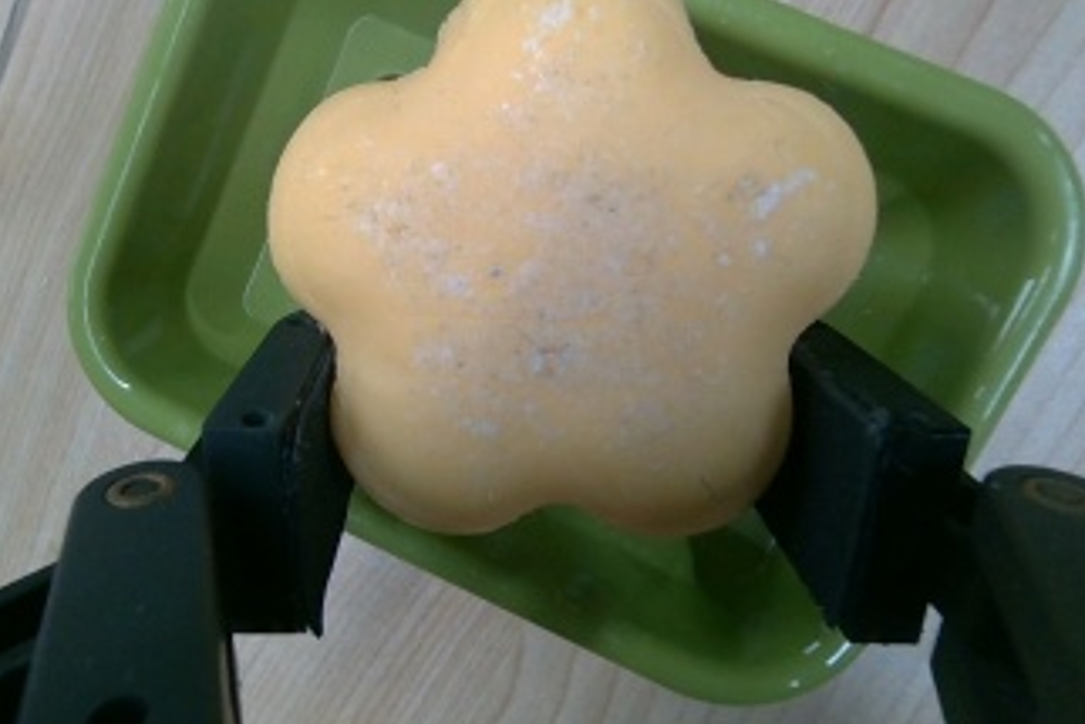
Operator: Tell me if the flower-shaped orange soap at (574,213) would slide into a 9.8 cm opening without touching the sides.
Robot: yes
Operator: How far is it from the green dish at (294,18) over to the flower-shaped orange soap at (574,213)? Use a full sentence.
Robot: The actual distance between the green dish at (294,18) and the flower-shaped orange soap at (574,213) is close to 7.8 cm.
